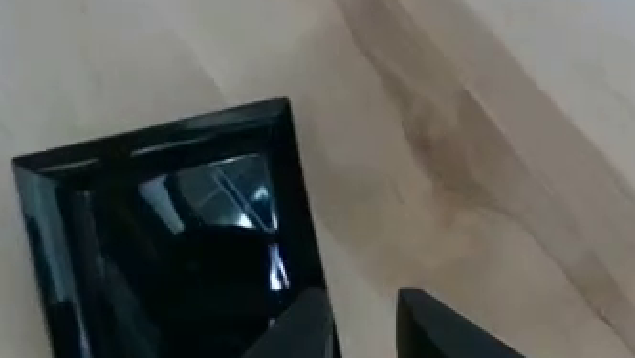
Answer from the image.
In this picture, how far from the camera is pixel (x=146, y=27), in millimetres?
149 mm.

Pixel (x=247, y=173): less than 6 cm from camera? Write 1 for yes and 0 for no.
0

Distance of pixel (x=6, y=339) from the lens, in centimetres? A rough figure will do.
15 cm.

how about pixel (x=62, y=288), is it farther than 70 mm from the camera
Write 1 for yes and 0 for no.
1

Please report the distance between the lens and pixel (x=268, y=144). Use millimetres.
136 mm.

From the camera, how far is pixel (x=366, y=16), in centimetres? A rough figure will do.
14 cm.

